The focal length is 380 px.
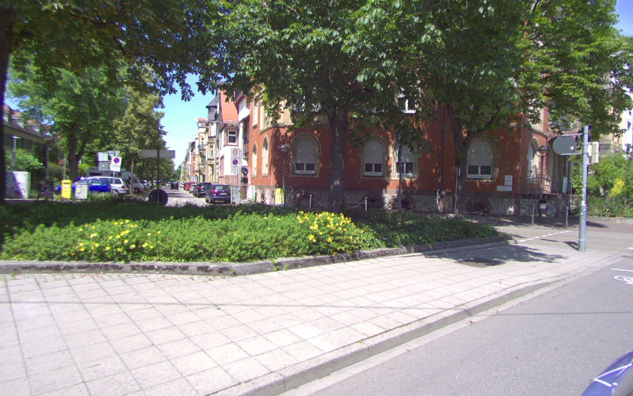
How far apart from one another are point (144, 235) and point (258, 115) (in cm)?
2532

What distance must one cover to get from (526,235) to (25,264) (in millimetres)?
14739

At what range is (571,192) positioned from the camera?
25087mm

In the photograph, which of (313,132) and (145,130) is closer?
(313,132)

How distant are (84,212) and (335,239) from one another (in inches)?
204

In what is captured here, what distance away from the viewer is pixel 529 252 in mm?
10211

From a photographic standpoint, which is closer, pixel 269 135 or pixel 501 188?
pixel 501 188

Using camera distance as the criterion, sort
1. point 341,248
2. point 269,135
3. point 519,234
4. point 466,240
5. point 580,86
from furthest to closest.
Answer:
point 269,135
point 580,86
point 519,234
point 466,240
point 341,248

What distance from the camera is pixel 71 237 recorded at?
5375 mm

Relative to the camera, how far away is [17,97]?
34999 millimetres

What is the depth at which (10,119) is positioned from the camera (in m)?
44.3

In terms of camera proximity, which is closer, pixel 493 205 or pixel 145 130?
pixel 493 205

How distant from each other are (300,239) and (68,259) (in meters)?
3.56

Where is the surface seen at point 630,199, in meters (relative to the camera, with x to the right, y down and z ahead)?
(19.52, 0.07, 24.74)

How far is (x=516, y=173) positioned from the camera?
23.1m

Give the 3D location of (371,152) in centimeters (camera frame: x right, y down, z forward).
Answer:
(360, -290, 2530)

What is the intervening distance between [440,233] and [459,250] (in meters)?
0.61

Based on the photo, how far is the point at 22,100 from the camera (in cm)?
3414

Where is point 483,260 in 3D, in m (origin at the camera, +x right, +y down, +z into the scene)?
(3.71, 1.35, 8.72)

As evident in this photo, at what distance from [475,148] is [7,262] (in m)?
23.8

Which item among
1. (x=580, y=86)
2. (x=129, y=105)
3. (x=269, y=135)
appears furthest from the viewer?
(x=129, y=105)

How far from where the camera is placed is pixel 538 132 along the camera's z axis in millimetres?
24558

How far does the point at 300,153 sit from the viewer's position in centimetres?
2525
